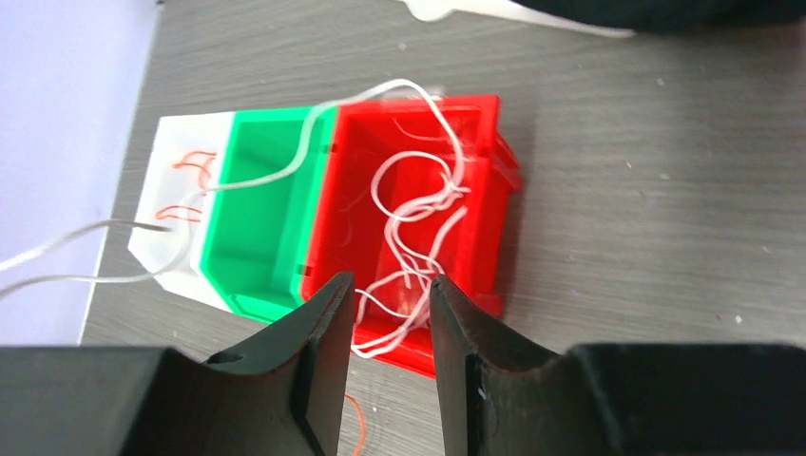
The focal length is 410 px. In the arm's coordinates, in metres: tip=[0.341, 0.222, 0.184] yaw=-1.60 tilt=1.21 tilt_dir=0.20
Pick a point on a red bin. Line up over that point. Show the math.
Red bin: pixel (494, 180)
Where the gripper would land: (514, 314)
Gap right in the image ≈ 0.011 m (measured in the arm's xy plane; from this camera angle, the point appears left of the landing spot)
Gap up in the image ≈ 0.075 m
Image right, in the arm's axes = (cos(yaw), sin(yaw)) = (cos(-1.60), sin(-1.60)) = (-0.029, -1.000)
Image up, in the arm's axes = (-sin(yaw), cos(yaw)) = (1.000, -0.029)
Move = gap right × image right + gap up × image up = 0.011 × (-0.029, -1.000) + 0.075 × (1.000, -0.029) = (0.075, -0.013) m
Target = tip + move = (0.341, 0.222) + (0.075, -0.013) = (0.416, 0.209) m
Distance to move = √(0.075² + (-0.013)²) = 0.076 m
Lined up before moving (within 0.02 m)? 0.076 ≥ 0.02, so no
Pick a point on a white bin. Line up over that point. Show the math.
White bin: pixel (190, 133)
Where the gripper would land: (514, 314)
Gap right in the image ≈ -0.298 m
Gap up in the image ≈ 0.190 m
Image right, in the arm's axes = (cos(yaw), sin(yaw)) = (cos(-1.60), sin(-1.60)) = (-0.029, -1.000)
Image up, in the arm's axes = (-sin(yaw), cos(yaw)) = (1.000, -0.029)
Move = gap right × image right + gap up × image up = -0.298 × (-0.029, -1.000) + 0.190 × (1.000, -0.029) = (0.199, 0.292) m
Target = tip + move = (0.341, 0.222) + (0.199, 0.292) = (0.540, 0.514) m
Distance to move = √(0.199² + 0.292²) = 0.353 m
Lined up before moving (within 0.02 m)? 0.353 ≥ 0.02, so no
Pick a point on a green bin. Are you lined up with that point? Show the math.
Green bin: pixel (258, 218)
Where the gripper would land: (514, 314)
Gap right in the image ≈ -0.220 m
Gap up in the image ≈ 0.095 m
Image right, in the arm's axes = (cos(yaw), sin(yaw)) = (cos(-1.60), sin(-1.60)) = (-0.029, -1.000)
Image up, in the arm's axes = (-sin(yaw), cos(yaw)) = (1.000, -0.029)
Move = gap right × image right + gap up × image up = -0.220 × (-0.029, -1.000) + 0.095 × (1.000, -0.029) = (0.101, 0.217) m
Target = tip + move = (0.341, 0.222) + (0.101, 0.217) = (0.442, 0.439) m
Distance to move = √(0.101² + 0.217²) = 0.239 m
Lined up (within 0.02 m)? 0.239 ≥ 0.02, so no
